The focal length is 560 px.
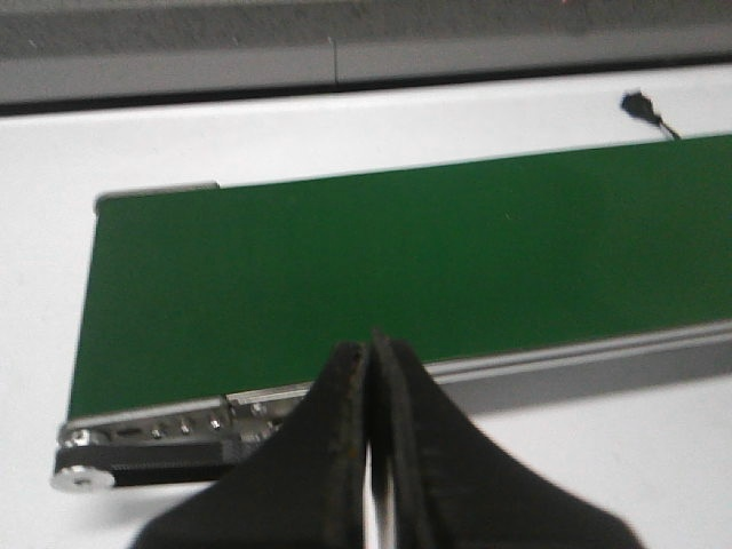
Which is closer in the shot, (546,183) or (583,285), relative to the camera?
(583,285)

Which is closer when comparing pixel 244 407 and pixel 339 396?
pixel 339 396

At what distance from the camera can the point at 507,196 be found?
38.4 cm

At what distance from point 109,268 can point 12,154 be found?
0.240 metres

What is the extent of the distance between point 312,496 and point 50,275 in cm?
41.5

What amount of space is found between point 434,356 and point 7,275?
319mm

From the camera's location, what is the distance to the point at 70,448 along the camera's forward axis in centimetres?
26.4

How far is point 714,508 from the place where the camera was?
0.323 metres

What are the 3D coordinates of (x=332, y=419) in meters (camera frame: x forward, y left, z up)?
(0.086, 0.005, -0.026)

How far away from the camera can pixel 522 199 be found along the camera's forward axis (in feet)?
1.256

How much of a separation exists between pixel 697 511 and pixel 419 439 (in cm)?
32.7

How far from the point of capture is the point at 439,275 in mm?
340

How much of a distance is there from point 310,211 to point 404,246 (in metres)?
0.067

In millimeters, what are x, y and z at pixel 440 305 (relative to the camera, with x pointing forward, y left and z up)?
(325, -43, -33)

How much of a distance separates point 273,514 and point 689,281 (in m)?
0.347

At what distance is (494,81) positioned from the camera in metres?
0.589

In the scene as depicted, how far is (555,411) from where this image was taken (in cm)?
35.9

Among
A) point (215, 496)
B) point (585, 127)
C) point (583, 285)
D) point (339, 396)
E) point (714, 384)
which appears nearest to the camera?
point (215, 496)

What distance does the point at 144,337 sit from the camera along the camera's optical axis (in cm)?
30.5

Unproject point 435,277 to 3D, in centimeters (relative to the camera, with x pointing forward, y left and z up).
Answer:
(33.8, -4.1, -1.7)

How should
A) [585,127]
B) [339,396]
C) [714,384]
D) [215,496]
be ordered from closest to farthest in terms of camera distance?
[215,496] < [339,396] < [714,384] < [585,127]

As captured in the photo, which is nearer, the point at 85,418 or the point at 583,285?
the point at 85,418

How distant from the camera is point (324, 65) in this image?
21.44 inches
